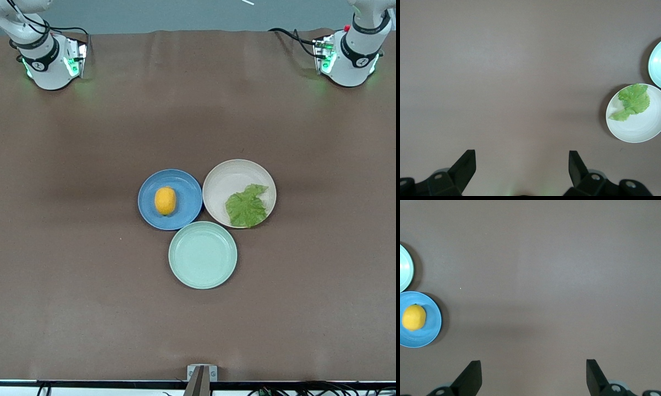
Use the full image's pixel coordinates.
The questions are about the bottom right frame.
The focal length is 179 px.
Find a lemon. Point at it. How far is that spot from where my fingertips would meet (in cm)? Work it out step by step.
Where the fingertips would meet: pixel (534, 362), depth ≈ 16.4 cm
Lemon: pixel (414, 318), depth ≈ 57.9 cm
Forward = object depth - fingertip depth = 57.9 - 16.4 = 41.5 cm
Right of the fingertips ≈ -42.0 cm
Down from the fingertips ≈ 0.7 cm
Distance = sqrt(forward^2 + right^2 + down^2) = sqrt(41.5^2 + (-42.0)^2 + 0.7^2) = 59.0 cm
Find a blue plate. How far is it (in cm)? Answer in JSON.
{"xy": [431, 325], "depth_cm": 63.1}
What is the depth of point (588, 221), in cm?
61.1
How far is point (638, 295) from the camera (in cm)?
63.1
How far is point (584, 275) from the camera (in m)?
0.62
